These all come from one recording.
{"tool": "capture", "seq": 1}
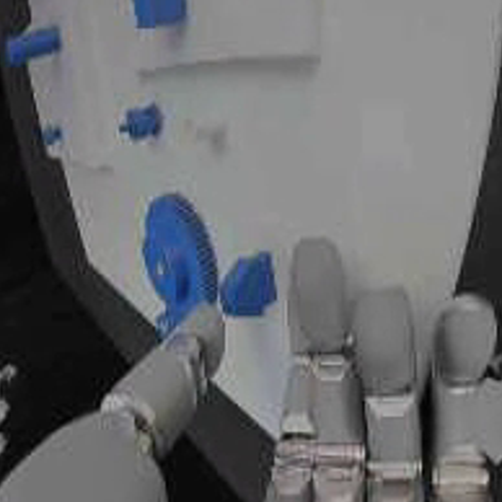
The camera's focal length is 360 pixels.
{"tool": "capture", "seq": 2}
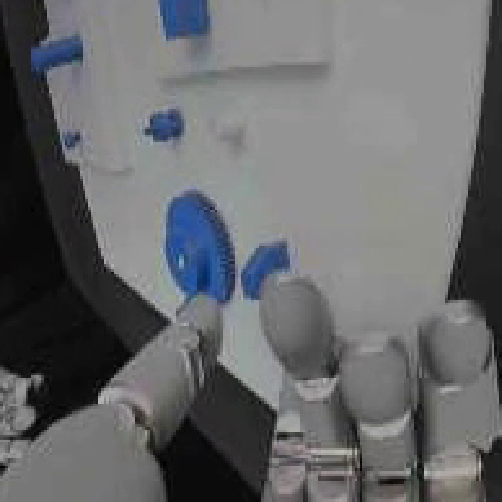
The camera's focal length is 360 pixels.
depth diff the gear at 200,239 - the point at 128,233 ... -12 centimetres.
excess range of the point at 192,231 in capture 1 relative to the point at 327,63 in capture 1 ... 8 centimetres.
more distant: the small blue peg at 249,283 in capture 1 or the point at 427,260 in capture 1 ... The small blue peg at 249,283 in capture 1.
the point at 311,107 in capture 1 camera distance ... 12 centimetres.
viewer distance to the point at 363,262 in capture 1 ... 13 centimetres.
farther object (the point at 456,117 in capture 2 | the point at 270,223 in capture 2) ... The point at 270,223 in capture 2.
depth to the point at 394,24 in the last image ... 10 centimetres.
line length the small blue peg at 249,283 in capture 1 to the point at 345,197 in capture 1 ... 5 centimetres.
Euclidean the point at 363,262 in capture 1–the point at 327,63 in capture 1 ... 6 centimetres.
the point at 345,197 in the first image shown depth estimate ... 12 centimetres.
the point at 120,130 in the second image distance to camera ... 26 centimetres.
